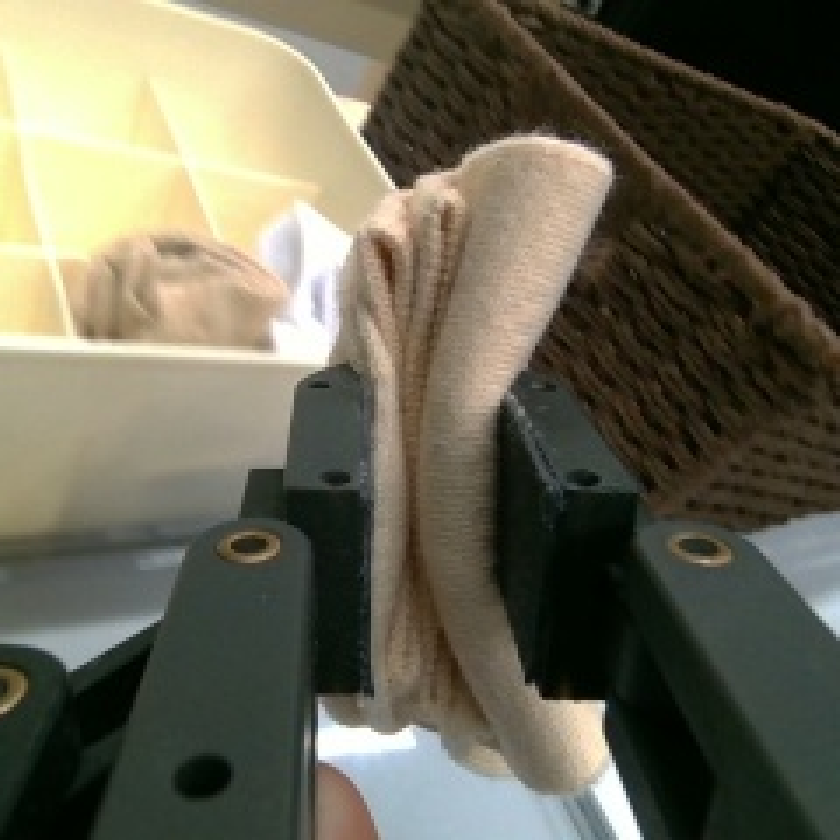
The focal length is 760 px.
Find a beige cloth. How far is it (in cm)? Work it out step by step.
Pixel: (176, 288)
Opposite edges: (86, 282), (285, 294)
Apparent size = √((285 − 86)² + (294 − 282)²) = 199 px
True size ≈ 5.3 cm
Distance = focal length × true size / apparent size = 760 × 5.3 / 199 = 20.2 cm
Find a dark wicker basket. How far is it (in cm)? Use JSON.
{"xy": [817, 358], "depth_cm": 22.7}
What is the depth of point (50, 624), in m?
0.191
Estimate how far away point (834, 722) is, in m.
0.052
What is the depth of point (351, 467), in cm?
8.2
